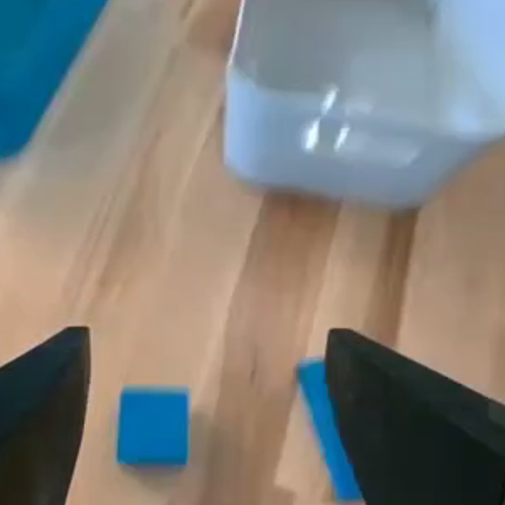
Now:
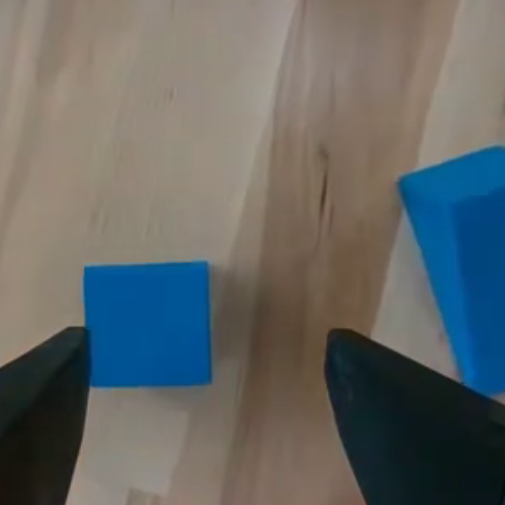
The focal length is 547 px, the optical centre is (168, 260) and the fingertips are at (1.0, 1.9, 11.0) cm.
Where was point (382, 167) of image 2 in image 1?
[286, 361]
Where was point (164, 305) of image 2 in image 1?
[165, 414]
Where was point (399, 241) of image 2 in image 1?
[296, 403]
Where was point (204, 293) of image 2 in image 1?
[184, 410]
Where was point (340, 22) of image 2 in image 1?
[264, 282]
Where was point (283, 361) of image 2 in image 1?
[228, 471]
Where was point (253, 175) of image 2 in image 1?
[214, 355]
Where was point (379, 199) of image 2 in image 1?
[284, 378]
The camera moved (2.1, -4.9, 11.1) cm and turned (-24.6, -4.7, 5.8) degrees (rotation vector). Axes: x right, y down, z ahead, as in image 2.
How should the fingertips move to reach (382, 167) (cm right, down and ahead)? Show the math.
Same point in image 1: (286, 361)
Lens distortion: small
Corrected for the turn = (286, 361) rotated by (24.6, 4.7, -5.8) degrees = (335, 106)
Disparity in y = 106 − 167 = -61 px
Pixels from centre = 106 − 260 = -154 px
Depth = (focal length × move down − pixels from centre × move ahead) ÷ disparity = (547 × (-4.9) − (-154) × 11.1) ÷ (-61) = (-2680.3 − (-1709.4)) ÷ (-61) = -970.9 ÷ (-61) = 15.9 cm
Right of the camera = (x − centre x) × depth ÷ focal length = (382 − 168) × 15.9 ÷ 547 = 6.2 cm
Down from the camera = (y − centre y) × depth ÷ focal length = (167 − 260) × 15.9 ÷ 547 = -2.7 cm
Offset = (right, down, depth) − fingertips = (6.2, -2.7, 15.9) − (1.0, 1.9, 11.0) = (5.2, -4.6, 4.9) cm
Between the fingers? no
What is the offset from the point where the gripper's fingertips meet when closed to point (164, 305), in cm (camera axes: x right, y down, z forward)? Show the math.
Same point in image 1: (165, 414)
Lens distortion: small
Corrected for the turn = (165, 414) rotated by (24.6, 4.7, -5.8) degrees = (213, 172)
Disparity in y = 172 − 305 = -133 px
Pixels from centre = 172 − 260 = -88 px
Depth = (focal length × move down − pixels from centre × move ahead) ÷ disparity = (547 × (-4.9) − (-88) × 11.1) ÷ (-133) = (-2680.3 − (-976.8)) ÷ (-133) = -1703.5 ÷ (-133) = 12.8 cm
Right of the camera = (x − centre x) × depth ÷ focal length = (164 − 168) × 12.8 ÷ 547 = -0.1 cm
Down from the camera = (y − centre y) × depth ÷ focal length = (305 − 260) × 12.8 ÷ 547 = 1.1 cm
Offset = (right, down, depth) − fingertips = (-0.1, 1.1, 12.8) − (1.0, 1.9, 11.0) = (-1.1, -0.8, 1.8) cm
Between the fingers? no
